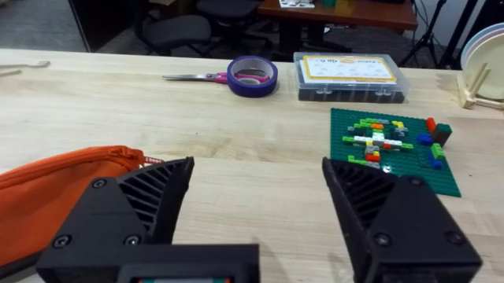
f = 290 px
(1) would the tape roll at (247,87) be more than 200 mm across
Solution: No.
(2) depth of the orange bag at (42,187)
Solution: 272 mm.
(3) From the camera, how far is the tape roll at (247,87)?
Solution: 514 mm.
